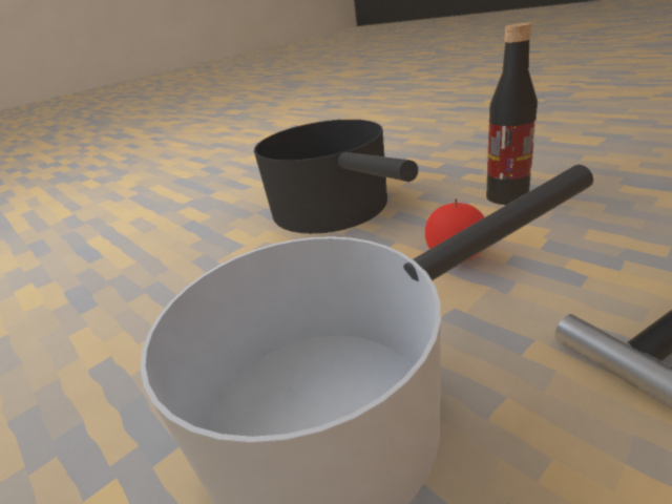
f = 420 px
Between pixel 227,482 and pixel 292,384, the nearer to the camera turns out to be pixel 227,482.
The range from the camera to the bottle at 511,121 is 55 cm.
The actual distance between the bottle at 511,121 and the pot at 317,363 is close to 40 cm.
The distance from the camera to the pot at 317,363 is 39 cm.
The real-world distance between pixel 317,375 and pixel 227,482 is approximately 15 cm.
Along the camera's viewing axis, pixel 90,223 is 80 cm out.
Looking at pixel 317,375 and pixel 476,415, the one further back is pixel 317,375.
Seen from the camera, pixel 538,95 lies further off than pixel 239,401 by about 73 cm.
